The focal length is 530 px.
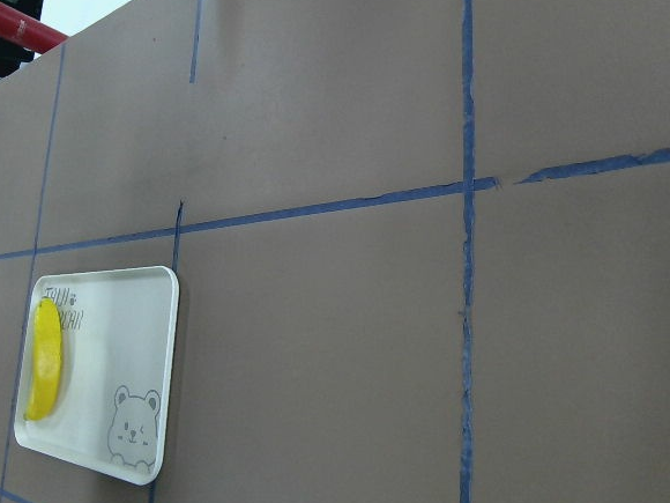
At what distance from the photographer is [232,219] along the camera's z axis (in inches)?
25.02

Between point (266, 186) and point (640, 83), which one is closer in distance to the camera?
point (640, 83)

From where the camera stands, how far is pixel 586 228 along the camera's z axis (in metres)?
0.395

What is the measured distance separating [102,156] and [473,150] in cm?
62.8

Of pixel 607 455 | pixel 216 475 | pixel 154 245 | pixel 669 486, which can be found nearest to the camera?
pixel 669 486

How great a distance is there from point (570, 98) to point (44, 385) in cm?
78.6

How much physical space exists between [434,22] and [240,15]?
0.297 m

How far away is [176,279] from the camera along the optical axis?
66.8 cm

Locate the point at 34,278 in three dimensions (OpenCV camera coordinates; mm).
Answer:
(-518, 46, 922)

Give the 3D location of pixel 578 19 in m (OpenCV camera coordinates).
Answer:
(0.194, -0.185, 0.426)

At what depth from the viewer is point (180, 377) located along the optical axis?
2.108 ft

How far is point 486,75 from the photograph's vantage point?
46.6cm

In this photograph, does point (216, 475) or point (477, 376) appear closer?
point (477, 376)

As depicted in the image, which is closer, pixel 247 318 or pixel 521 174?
pixel 521 174

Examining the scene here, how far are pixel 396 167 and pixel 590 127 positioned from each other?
0.170 metres

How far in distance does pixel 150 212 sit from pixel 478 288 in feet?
1.603

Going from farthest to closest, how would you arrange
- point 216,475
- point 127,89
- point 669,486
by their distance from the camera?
point 127,89
point 216,475
point 669,486

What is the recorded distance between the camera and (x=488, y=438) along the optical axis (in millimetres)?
411

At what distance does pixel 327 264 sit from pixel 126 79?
20.68 inches

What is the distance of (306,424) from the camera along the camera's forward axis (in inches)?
20.41

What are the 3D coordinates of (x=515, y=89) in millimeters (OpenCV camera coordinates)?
(151, -135, 447)

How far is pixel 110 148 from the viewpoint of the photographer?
0.840 metres

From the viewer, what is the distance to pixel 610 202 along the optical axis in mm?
388
